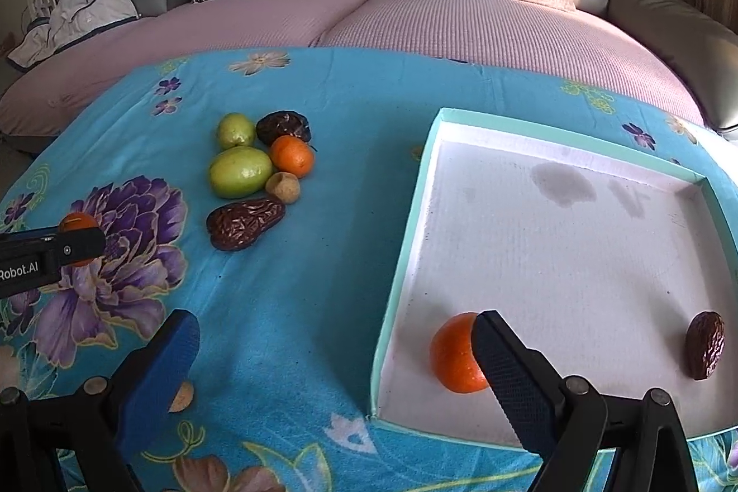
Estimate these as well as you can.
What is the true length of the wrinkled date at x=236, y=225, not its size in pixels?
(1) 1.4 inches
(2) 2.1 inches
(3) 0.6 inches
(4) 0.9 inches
(2)
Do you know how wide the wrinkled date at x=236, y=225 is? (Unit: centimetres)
2.9 centimetres
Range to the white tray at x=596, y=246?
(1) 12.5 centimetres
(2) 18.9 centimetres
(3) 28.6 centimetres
(2)
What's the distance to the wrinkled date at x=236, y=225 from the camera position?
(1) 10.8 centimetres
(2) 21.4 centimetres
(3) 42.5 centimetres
(2)
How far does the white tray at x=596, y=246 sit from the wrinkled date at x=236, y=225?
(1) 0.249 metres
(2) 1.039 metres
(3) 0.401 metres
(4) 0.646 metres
(1)
